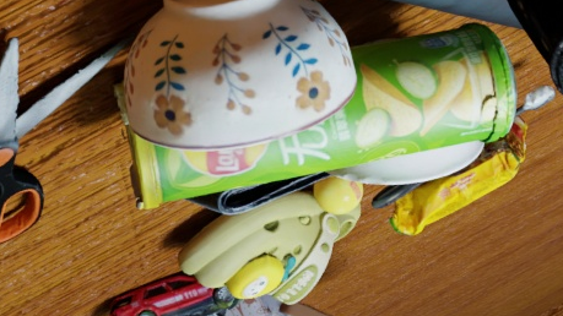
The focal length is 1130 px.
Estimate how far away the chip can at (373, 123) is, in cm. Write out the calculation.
Edges: (132, 153), (515, 78)
Physical size across the view ≈ 22.0 cm
Apparent size = sqrt((515 - 132)^2 + (153 - 78)^2) = 390 px
Distance from the camera = focal length * physical size / apparent size = 1130 * 22.0 / 390 = 63.7 cm
